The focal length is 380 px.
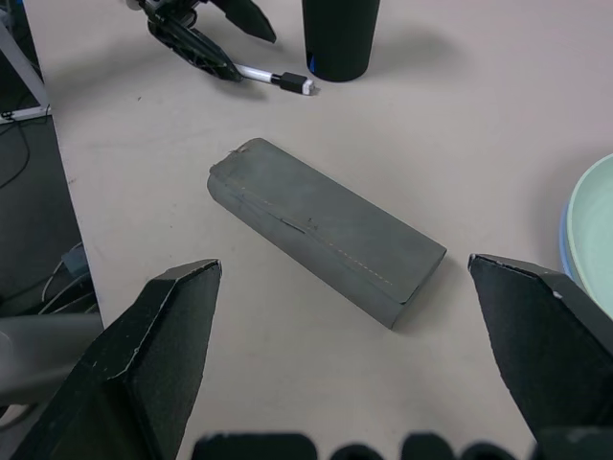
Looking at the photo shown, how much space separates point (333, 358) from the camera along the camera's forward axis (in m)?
0.21

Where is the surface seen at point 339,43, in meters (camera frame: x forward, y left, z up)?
(0.313, -0.032, 0.156)

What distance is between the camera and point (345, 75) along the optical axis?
338mm

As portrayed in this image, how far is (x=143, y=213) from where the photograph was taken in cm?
27.0

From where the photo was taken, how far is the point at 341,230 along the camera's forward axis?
0.740 feet

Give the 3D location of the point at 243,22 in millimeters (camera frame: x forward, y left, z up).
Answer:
(338, 52, 188)

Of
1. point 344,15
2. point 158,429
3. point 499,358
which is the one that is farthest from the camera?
point 344,15

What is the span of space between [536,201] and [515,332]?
0.719 ft

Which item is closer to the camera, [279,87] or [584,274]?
[584,274]

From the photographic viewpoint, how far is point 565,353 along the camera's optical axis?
6.7 centimetres

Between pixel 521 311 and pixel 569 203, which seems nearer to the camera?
pixel 521 311

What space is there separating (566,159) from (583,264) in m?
0.10

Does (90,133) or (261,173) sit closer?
(261,173)

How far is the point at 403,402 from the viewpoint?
0.19m

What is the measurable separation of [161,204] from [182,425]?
8.63 inches

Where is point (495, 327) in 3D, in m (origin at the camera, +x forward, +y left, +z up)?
(0.090, -0.047, -0.024)

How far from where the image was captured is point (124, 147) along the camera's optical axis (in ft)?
1.01

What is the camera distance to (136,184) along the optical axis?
0.28m

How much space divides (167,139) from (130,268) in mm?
121

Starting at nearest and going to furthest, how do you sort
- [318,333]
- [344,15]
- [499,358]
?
[499,358] < [318,333] < [344,15]

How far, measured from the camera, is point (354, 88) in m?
0.34

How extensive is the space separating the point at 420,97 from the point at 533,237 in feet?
0.53

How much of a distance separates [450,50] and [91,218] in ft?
1.18
